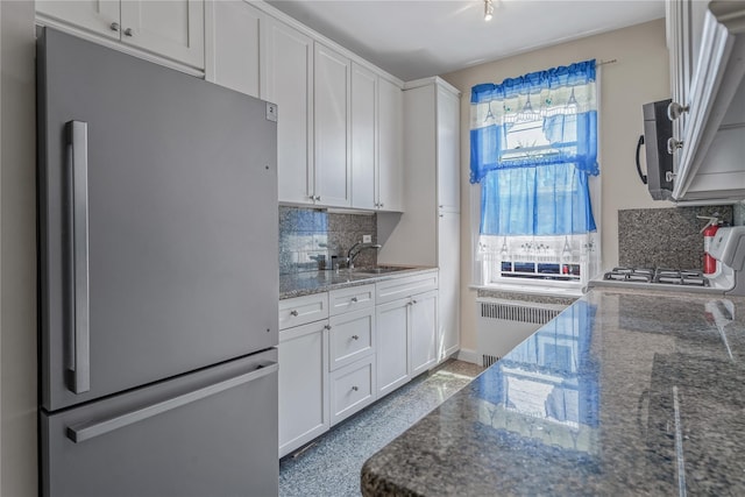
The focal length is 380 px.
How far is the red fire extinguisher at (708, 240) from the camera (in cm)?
217.5
